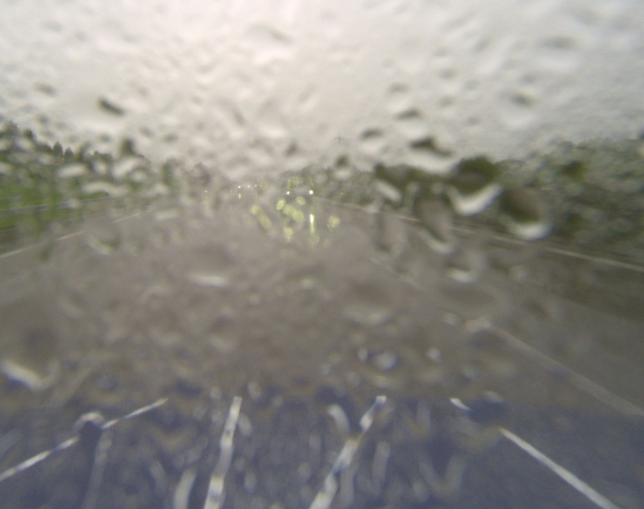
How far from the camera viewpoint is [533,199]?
12.5m

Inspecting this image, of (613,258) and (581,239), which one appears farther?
(581,239)

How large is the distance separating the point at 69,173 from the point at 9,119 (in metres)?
13.6

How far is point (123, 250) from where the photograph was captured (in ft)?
32.4

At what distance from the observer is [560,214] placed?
11461 millimetres

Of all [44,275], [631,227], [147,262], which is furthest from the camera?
[631,227]

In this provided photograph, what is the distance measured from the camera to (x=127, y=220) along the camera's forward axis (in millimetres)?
17603

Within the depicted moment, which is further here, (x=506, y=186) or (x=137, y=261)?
(x=506, y=186)

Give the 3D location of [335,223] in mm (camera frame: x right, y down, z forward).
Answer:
(299, -1190, 15720)

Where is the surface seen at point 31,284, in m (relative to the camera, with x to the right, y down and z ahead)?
(-4.89, 0.55, 6.49)

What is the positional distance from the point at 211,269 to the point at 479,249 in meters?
9.79

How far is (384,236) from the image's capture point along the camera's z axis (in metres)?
12.5

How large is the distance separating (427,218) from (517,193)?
427 cm

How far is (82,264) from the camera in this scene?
26.5ft

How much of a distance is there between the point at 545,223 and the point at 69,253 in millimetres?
11651

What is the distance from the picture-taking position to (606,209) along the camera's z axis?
10.9 metres

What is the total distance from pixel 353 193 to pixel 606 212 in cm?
1871

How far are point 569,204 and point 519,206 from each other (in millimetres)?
1342

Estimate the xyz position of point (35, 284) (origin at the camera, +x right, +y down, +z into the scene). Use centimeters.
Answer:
(-486, 55, 654)

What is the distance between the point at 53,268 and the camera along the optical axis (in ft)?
25.3

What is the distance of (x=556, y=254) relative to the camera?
11395 mm

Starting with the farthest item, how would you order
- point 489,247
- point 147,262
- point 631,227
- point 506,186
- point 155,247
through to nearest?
point 506,186 > point 489,247 > point 155,247 > point 631,227 > point 147,262

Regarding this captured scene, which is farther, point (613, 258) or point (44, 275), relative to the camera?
point (613, 258)
